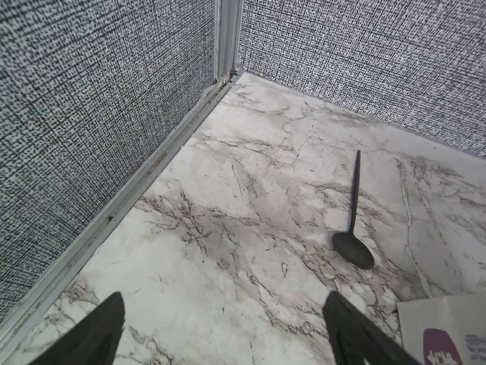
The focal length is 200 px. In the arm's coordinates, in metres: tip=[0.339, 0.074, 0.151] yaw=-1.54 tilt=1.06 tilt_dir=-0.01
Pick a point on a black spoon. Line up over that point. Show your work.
Black spoon: at (349, 246)
Spot straight below the gripper: (210, 320)
Error right in the picture ≈ 0.166 m
Error up in the picture ≈ 0.069 m
Picture right, in the arm's axes = (cos(yaw), sin(yaw)) = (cos(-1.54), sin(-1.54)) = (0.031, -1.000)
Picture up, in the arm's axes = (-sin(yaw), cos(yaw)) = (1.000, 0.031)
Move = error right × picture right + error up × picture up = 0.166 × (0.031, -1.000) + 0.069 × (1.000, 0.031) = (0.074, -0.164) m
Goal = tip + move = (0.339, 0.074) + (0.074, -0.164) = (0.413, -0.090) m
Distance to move = √(0.074² + (-0.164)²) = 0.180 m
Lined up to begin with (within 0.02 m)? 0.180 ≥ 0.02, so no
